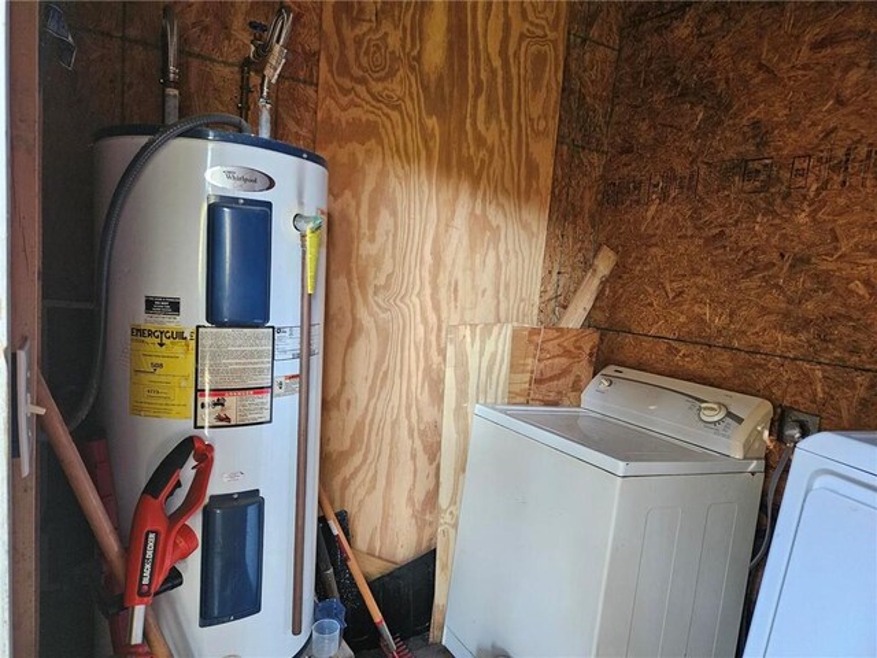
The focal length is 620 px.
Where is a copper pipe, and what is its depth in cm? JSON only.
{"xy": [300, 455], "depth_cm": 134.6}
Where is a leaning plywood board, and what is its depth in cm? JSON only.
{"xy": [496, 384], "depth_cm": 185.9}
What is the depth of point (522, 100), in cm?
184.6
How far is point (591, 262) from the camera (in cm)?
205.4
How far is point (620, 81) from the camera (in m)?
1.981
